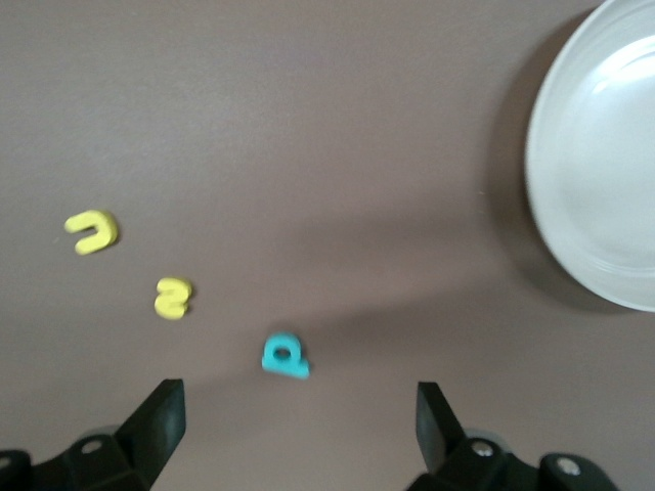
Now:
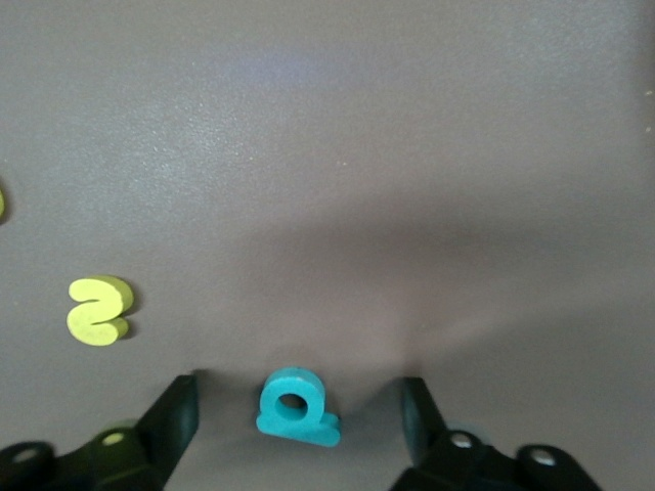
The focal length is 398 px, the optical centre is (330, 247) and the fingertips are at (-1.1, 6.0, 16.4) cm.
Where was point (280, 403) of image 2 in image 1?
[275, 352]
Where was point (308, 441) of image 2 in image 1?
[290, 375]
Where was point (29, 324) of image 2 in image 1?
[129, 306]
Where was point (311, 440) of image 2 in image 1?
[292, 374]
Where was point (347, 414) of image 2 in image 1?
[313, 359]
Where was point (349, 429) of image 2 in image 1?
[315, 367]
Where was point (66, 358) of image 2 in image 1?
[152, 327]
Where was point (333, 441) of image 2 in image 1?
[305, 375]
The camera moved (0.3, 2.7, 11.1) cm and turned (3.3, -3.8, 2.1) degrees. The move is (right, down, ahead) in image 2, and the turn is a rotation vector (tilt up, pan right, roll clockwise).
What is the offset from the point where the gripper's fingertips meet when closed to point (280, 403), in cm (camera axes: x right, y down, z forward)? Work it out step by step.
Match in image 1: (275, 352)
Lens distortion: small
With the camera's turn undone = (275, 352) rotated by (-3.3, 3.8, -2.1) degrees = (305, 378)
Shift in x = 305 − 280 = 25 px
Pixels from centre = 305 − 330 = -25 px
Depth = (focal length × move right − pixels from centre × move ahead) ÷ shift = (398 × 0.3 − (-25) × 11.1) ÷ 25 = (119.4 − (-277.5)) ÷ 25 = 396.9 ÷ 25 = 15.9 cm
Right of the camera = (x − centre x) × depth ÷ focal length = (280 − 330) × 15.9 ÷ 398 = -2.0 cm
Down from the camera = (y − centre y) × depth ÷ focal length = (403 − 247) × 15.9 ÷ 398 = 6.2 cm
Offset = (right, down, depth) − fingertips = (-2.0, 6.2, 15.9) − (-1.1, 6.0, 16.4) = (-0.9, 0.2, -0.5) cm
Would the fingertips close on that exact spot? yes
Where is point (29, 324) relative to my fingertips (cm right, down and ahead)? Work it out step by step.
Match in image 1: (129, 306)
Lens distortion: small
With the camera's turn undone = (129, 306) rotated by (-3.3, 3.8, -2.1) degrees = (162, 334)
Shift in x = 162 − 29 = 133 px
Pixels from centre = 162 − 330 = -168 px
Depth = (focal length × move right − pixels from centre × move ahead) ÷ shift = (398 × 0.3 − (-168) × 11.1) ÷ 133 = (119.4 − (-1864.8)) ÷ 133 = 1984.2 ÷ 133 = 14.9 cm
Right of the camera ≈ -11.4 cm
Down from the camera ≈ 3.0 cm
Offset = (right, down, depth) − fingertips = (-11.4, 3.0, 14.9) − (-1.1, 6.0, 16.4) = (-10.3, -3.0, -1.5) cm
Would the fingertips close on that exact spot? no
